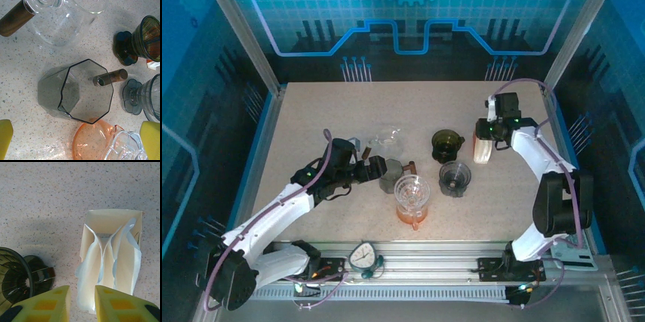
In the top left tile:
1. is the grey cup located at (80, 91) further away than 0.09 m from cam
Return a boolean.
true
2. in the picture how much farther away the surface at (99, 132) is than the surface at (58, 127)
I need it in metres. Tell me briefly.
0.047 m, approximately.
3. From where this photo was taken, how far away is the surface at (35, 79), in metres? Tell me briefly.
About 0.224 m.
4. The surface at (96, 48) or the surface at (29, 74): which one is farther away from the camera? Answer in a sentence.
My answer is the surface at (96, 48).
